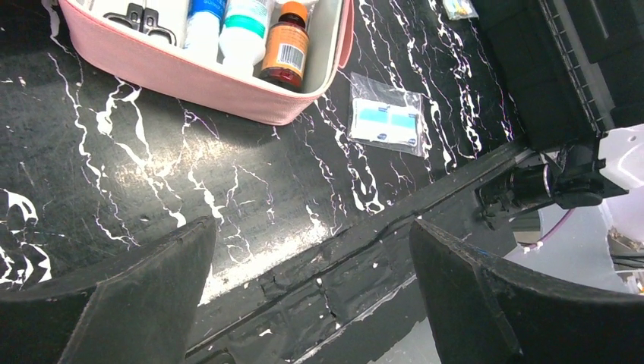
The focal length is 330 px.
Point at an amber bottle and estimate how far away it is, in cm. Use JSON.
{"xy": [285, 45], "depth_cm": 32.5}
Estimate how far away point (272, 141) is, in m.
0.358
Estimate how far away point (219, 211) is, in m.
0.320
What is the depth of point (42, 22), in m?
0.274
